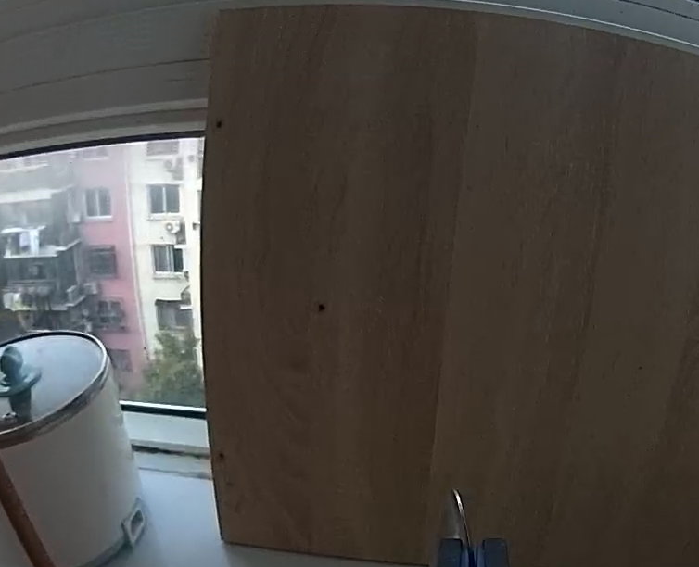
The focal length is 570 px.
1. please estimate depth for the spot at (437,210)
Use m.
0.36 metres
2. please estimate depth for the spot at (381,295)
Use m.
0.38 metres
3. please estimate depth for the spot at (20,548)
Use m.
0.36 metres
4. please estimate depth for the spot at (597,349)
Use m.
0.36 metres
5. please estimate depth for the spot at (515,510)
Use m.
0.39 metres
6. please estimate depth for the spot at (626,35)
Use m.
0.32 metres
